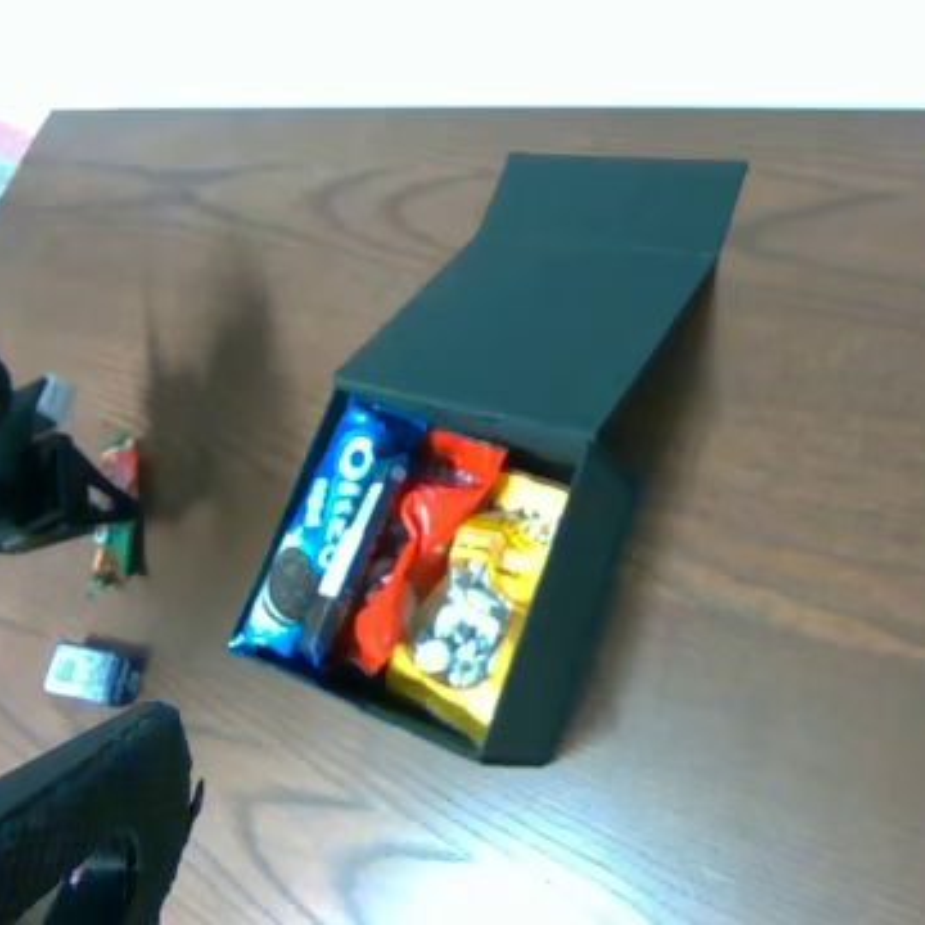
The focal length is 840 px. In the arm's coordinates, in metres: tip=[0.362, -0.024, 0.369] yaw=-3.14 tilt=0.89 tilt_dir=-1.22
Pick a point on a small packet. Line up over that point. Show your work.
Small packet: at (450, 664)
Spot straight below the gripper: (874, 793)
Gap right in the picture ≈ -0.221 m
Gap up in the picture ≈ 0.067 m
Picture right, in the arm's axes = (cos(yaw), sin(yaw)) = (cos(-3.14), sin(-3.14)) = (-1.000, -0.002)
Picture up, in the arm's axes = (-sin(yaw), cos(yaw)) = (0.002, -1.000)
Move = gap right · picture right + gap up · picture up = -0.221 · (-1.000, -0.002) + 0.067 · (0.002, -1.000) = (0.221, -0.067) m
Target = tip + move = (0.362, -0.024) + (0.221, -0.067) = (0.583, -0.091) m
Distance to move = √(0.221² + (-0.067)²) = 0.231 m
Already lined up (within 0.02 m)? 0.231 ≥ 0.02, so no
